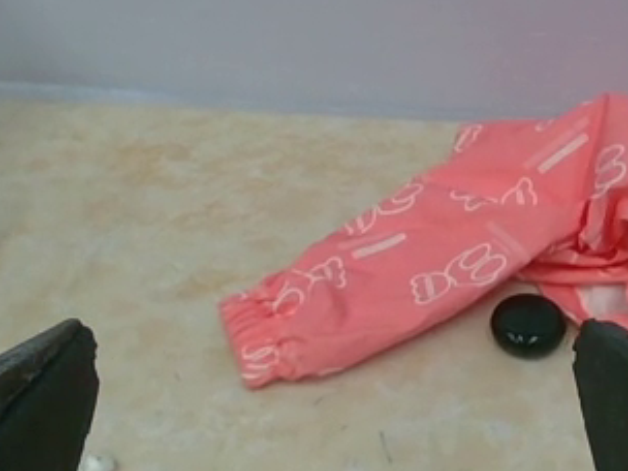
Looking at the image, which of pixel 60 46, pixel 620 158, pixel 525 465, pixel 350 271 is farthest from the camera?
pixel 60 46

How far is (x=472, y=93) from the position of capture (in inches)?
29.31

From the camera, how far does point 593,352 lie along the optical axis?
138mm

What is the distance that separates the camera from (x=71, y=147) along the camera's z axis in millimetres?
804

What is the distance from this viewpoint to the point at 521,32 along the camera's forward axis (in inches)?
27.23

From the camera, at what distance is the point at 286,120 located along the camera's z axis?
2.603 ft

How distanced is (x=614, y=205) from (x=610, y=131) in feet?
0.199

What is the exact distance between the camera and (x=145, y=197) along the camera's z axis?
28.36 inches

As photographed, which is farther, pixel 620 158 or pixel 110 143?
pixel 110 143

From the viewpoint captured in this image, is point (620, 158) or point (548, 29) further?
point (548, 29)

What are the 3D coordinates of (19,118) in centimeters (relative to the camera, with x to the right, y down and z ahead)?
(-30.9, -12.3, 86.8)

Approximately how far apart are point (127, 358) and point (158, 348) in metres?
0.022

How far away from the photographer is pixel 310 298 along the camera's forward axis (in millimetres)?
542

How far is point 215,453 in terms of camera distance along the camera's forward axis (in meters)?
0.496

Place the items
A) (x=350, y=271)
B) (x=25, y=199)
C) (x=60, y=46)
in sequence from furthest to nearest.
1. (x=60, y=46)
2. (x=25, y=199)
3. (x=350, y=271)

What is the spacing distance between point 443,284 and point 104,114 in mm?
460

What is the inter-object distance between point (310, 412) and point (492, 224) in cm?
18.1

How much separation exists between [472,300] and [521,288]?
2.06 inches

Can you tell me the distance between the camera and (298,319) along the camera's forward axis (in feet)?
1.747

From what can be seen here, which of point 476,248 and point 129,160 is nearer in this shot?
point 476,248

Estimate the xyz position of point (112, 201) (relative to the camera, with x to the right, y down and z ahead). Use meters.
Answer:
(-0.176, -0.030, 0.724)

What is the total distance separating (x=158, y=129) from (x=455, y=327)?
40.0 centimetres

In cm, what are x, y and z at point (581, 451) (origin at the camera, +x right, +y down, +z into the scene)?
(15.5, 12.5, 46.1)
